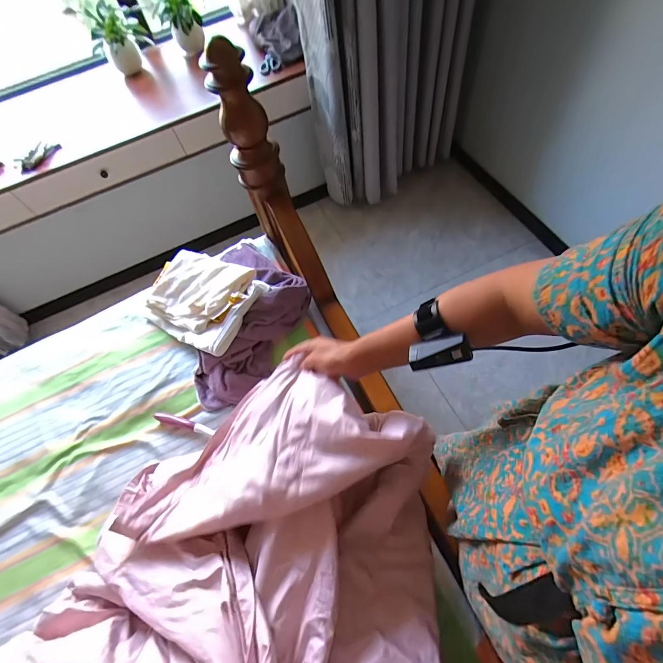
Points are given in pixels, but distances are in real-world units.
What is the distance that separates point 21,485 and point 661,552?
1.09 meters

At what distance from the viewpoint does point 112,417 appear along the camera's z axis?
0.86m

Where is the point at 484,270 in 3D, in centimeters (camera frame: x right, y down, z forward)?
(73.6, -29.5, 174.6)

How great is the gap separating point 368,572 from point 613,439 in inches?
18.51

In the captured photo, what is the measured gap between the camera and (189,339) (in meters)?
0.85

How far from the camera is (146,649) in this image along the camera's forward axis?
0.50 m

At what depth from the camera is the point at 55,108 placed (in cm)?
164.3

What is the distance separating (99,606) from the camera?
23.56 inches

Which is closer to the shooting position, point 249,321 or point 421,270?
point 249,321

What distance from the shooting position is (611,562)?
203 millimetres

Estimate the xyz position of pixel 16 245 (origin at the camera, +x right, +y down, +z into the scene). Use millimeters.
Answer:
(-1304, -357, 1501)

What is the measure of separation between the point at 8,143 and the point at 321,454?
6.806ft

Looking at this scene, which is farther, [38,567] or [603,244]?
[38,567]

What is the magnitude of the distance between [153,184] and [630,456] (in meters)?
1.74

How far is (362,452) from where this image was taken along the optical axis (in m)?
0.49

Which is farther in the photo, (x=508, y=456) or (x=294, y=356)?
(x=294, y=356)

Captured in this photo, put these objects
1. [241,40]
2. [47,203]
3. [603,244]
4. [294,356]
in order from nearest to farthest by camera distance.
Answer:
[603,244], [294,356], [47,203], [241,40]

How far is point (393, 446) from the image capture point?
0.49m

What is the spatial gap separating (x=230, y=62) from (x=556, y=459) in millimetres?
809

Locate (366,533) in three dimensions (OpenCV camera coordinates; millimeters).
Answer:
(56, 326, 586)

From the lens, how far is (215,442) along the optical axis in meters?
0.68

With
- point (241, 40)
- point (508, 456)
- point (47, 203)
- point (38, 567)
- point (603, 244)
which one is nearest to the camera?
point (603, 244)

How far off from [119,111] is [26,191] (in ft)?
1.86
